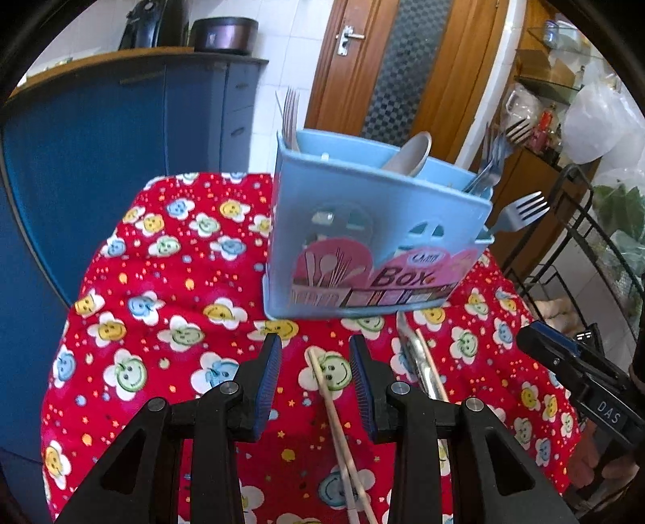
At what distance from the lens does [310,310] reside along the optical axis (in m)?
0.20

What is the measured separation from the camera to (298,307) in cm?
19.2

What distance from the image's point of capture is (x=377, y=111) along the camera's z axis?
3.453 ft

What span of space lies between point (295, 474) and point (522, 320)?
0.33 m

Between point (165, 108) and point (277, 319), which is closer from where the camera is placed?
point (277, 319)

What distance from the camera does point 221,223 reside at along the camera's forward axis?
278 mm

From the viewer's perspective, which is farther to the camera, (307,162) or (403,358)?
(403,358)

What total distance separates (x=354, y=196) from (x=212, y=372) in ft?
0.46

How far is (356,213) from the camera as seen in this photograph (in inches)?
5.22

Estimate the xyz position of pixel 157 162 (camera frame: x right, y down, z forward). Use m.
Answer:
(-0.444, -0.316, 0.535)

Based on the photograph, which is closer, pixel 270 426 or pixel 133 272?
pixel 270 426

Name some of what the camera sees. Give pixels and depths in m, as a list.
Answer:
- red flowered cloth (169, 283): 0.204 m
- pale spoon (406, 154): 0.127 m
- loose wooden chopstick (333, 412): 0.147 m
- light blue utensil box (379, 242): 0.148 m

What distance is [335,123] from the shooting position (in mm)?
1118

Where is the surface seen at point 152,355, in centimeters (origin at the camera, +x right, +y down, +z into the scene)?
(-12.0, 5.8, 14.6)

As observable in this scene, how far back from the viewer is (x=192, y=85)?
0.52 m

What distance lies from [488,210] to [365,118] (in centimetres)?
122.6

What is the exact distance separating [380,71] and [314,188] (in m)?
1.27

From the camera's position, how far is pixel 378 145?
0.16 m
